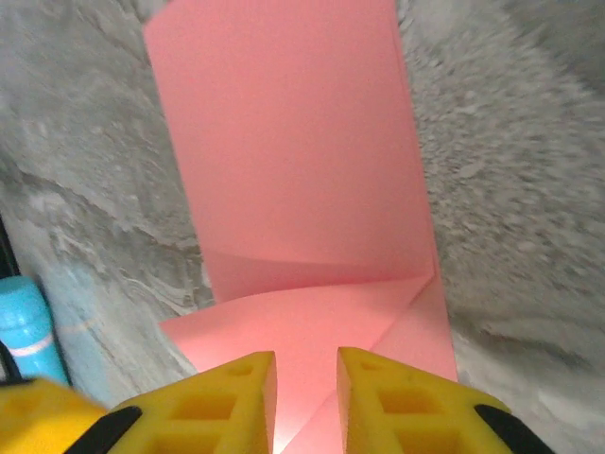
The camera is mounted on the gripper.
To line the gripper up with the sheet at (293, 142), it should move zero inches to the left and two inches up.
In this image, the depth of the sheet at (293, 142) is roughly four inches.
